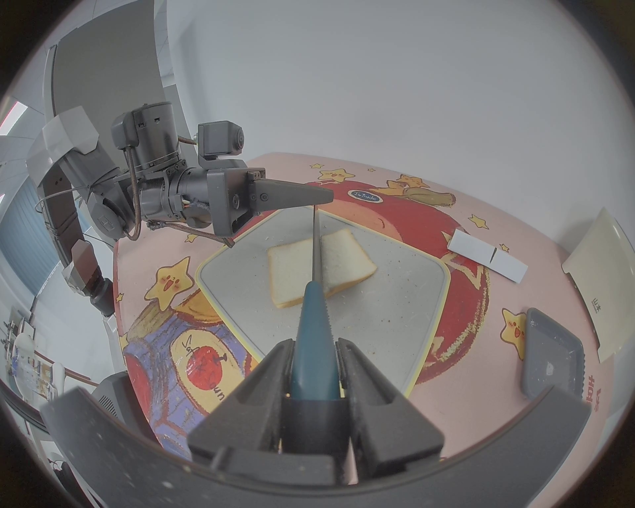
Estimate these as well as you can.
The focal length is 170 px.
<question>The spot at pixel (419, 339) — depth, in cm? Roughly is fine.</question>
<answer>13 centimetres</answer>
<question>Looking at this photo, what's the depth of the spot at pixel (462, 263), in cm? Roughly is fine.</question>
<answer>18 centimetres</answer>
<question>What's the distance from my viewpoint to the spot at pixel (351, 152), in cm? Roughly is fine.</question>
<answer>42 centimetres</answer>
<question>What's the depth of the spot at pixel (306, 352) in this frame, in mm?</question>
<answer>69 millimetres</answer>
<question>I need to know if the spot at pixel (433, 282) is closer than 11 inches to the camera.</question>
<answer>Yes</answer>
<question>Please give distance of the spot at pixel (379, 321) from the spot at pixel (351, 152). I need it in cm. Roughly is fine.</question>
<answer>44 centimetres</answer>
